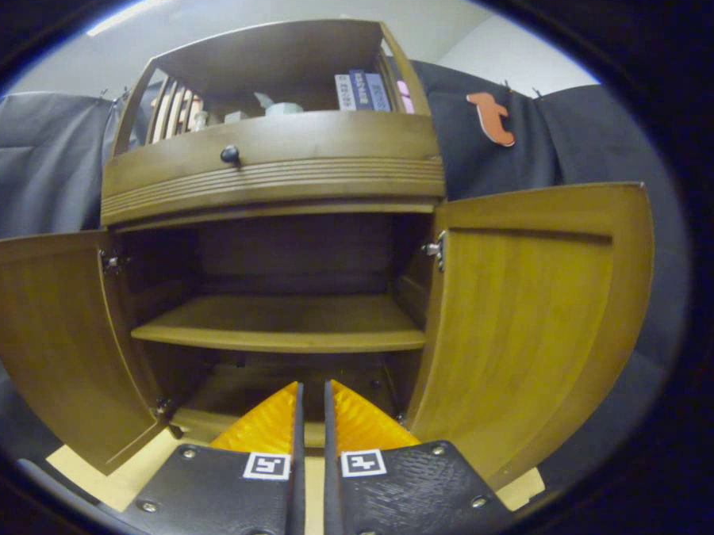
Question: Of the two, the bare inner shelf near 285,326 and the surface at 340,184, which one is farther back?
(A) the bare inner shelf near 285,326 (B) the surface at 340,184
Answer: A

Question: Which is further off, the surface at 289,200 or the surface at 252,273?
(A) the surface at 252,273 (B) the surface at 289,200
Answer: A

Question: Of the surface at 266,345 and the surface at 192,265, which lies nearer to the camera?
(A) the surface at 192,265 (B) the surface at 266,345
Answer: B

